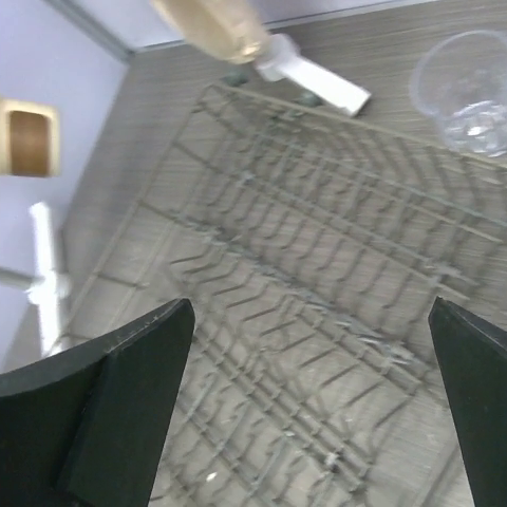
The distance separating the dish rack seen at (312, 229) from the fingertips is 326 millimetres.
